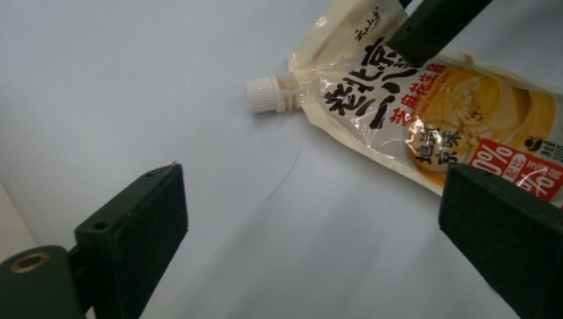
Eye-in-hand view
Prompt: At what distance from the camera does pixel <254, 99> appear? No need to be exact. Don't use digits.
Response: one hundred fifty millimetres

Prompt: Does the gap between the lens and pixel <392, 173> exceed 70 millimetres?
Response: yes

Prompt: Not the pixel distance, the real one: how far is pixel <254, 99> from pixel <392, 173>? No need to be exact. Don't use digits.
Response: seventy-eight millimetres

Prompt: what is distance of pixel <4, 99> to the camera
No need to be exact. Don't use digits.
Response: one hundred eighty-nine millimetres

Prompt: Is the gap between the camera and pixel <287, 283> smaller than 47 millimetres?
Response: no

